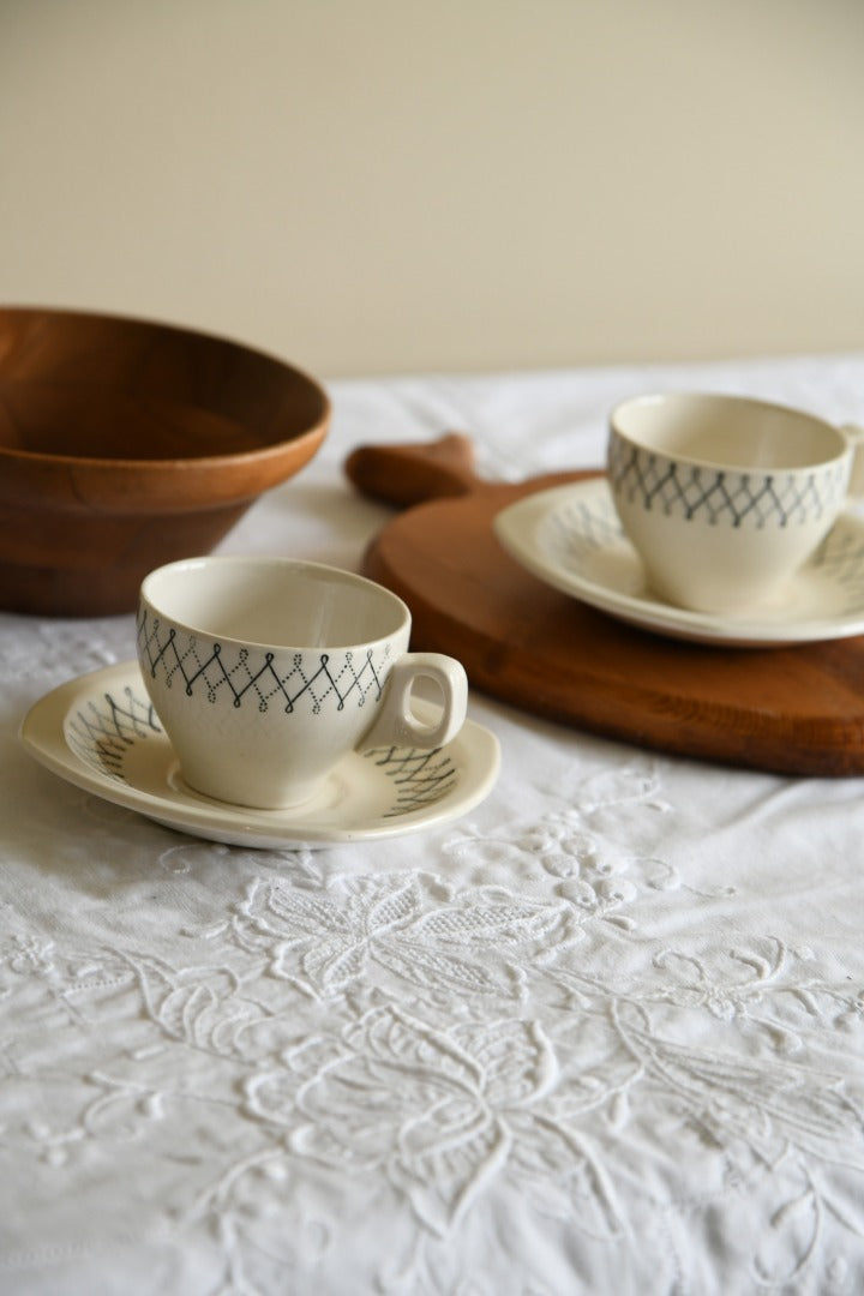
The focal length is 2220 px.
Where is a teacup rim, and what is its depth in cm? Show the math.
Location: (276, 564)
Edge pixels: (139, 589), (408, 609)
Apparent size = √((408 − 139)² + (609 − 589)²) = 270 px
True size ≈ 8.4 cm
Depth = focal length × true size ÷ apparent size = 2220 × 8.4 ÷ 270 = 69.1 cm
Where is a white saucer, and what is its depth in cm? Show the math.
Location: (153, 783)
Edge pixels: (21, 736), (475, 803)
Apparent size = √((475 − 21)² + (803 − 736)²) = 459 px
True size ≈ 14.1 cm
Depth = focal length × true size ÷ apparent size = 2220 × 14.1 ÷ 459 = 68.2 cm
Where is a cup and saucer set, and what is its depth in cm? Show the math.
Location: (270, 713)
Edge pixels: (48, 694), (495, 741)
Apparent size = √((495 − 48)² + (741 − 694)²) = 449 px
True size ≈ 13.5 cm
Depth = focal length × true size ÷ apparent size = 2220 × 13.5 ÷ 449 = 66.7 cm
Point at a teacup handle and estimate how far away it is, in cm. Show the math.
Location: (401, 706)
Edge pixels: (367, 748), (457, 661)
Apparent size = √((457 − 367)² + (748 − 661)²) = 125 px
True size ≈ 3.8 cm
Depth = focal length × true size ÷ apparent size = 2220 × 3.8 ÷ 125 = 67.5 cm
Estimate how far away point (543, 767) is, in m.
0.745
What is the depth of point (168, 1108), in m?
0.553
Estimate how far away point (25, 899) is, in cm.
62.9
